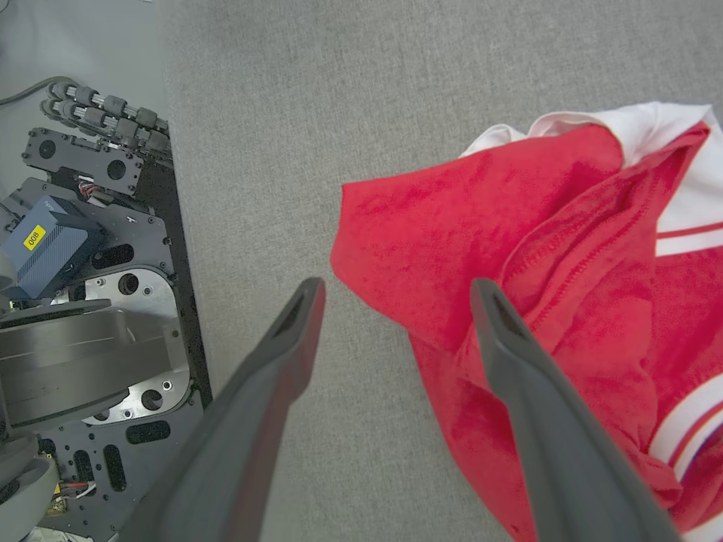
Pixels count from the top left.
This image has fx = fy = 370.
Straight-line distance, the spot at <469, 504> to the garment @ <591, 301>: 13.5 centimetres.
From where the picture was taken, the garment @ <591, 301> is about 16.6 centimetres away.
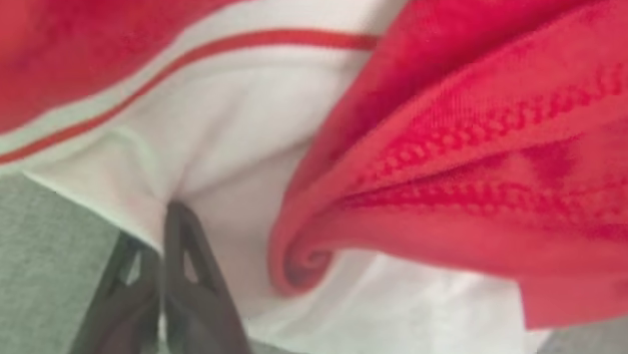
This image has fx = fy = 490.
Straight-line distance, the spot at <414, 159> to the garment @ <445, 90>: 1.4 centimetres.
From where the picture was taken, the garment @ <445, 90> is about 10.0 centimetres away.
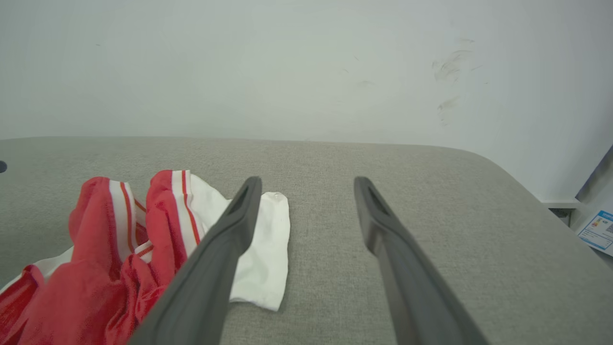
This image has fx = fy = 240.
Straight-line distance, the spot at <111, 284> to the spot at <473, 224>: 33.3 centimetres.
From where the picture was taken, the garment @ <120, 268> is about 16.7 centimetres away.
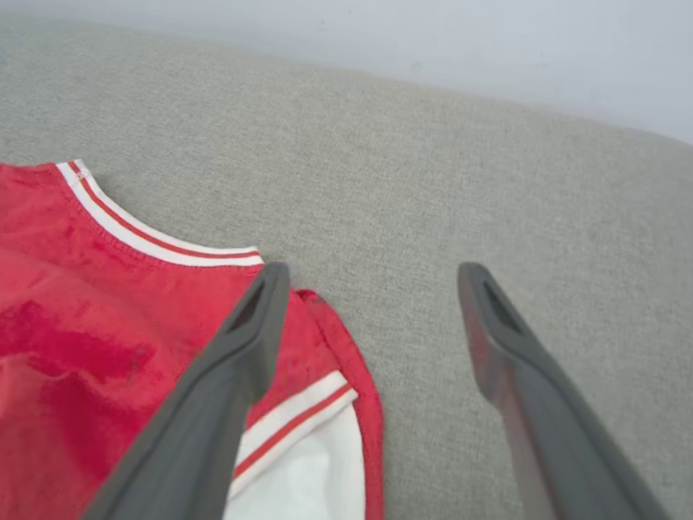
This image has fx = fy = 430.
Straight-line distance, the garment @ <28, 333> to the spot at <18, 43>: 37.7 centimetres.
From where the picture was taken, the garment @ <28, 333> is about 20.5 centimetres away.
